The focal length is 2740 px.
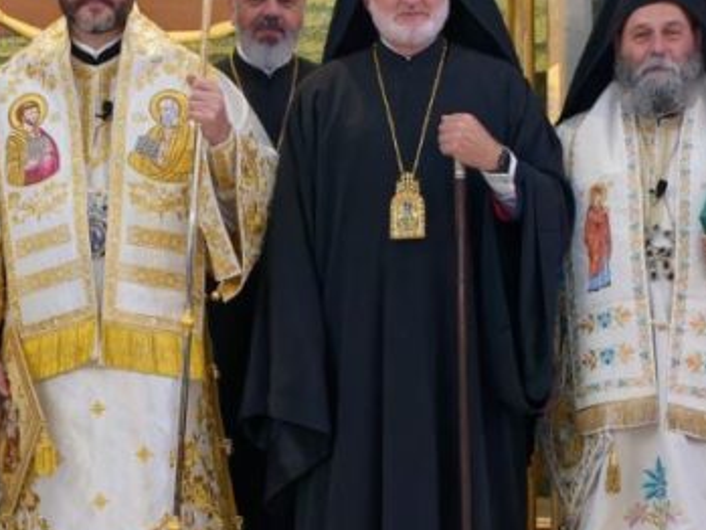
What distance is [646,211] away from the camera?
7.47m

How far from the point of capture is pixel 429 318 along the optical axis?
288 inches

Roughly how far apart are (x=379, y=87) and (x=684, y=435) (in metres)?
1.24

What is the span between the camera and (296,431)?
7305mm

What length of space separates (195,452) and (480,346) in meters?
0.82

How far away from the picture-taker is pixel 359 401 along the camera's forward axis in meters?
7.31

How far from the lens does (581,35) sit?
8572 mm

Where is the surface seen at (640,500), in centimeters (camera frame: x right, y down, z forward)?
(76, 63, 735)

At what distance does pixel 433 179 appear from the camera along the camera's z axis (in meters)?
7.38

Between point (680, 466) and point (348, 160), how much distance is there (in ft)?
3.92

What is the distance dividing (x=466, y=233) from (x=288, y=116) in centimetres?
62

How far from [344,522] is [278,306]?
0.60 m

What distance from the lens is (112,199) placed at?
24.2ft

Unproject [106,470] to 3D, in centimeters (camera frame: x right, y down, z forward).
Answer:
(-66, 55, 730)

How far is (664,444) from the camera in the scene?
733 centimetres

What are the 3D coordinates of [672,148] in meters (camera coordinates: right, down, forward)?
(0.86, -0.31, 7.50)

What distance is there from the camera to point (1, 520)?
7.44 m

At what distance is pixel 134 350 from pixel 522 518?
3.76 ft
